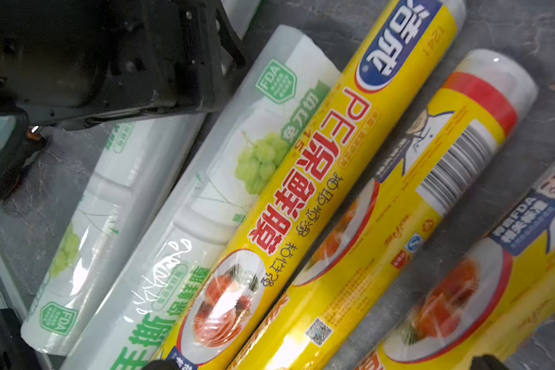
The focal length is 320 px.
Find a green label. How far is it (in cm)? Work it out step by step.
Position in the image: (56, 319)
Endpoints: (40, 312), (73, 325)
Span in pixels = sqrt((73 - 40)^2 + (325 - 312)^2) = 35 px
Real span: about 2.3 cm
Distance from the camera = focal length * real span / span in pixels = 320 * 2.3 / 35 = 21.0 cm
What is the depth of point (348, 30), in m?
0.214
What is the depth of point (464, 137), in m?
0.147
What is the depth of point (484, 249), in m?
0.141
